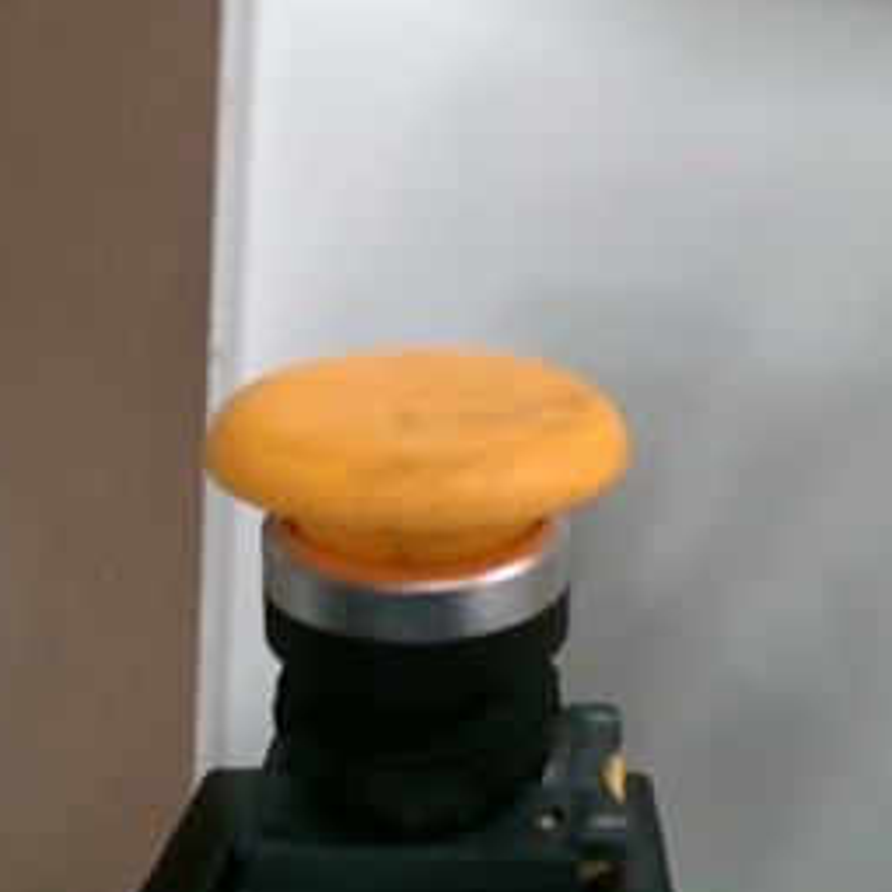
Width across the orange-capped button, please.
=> approx. 4.0 centimetres
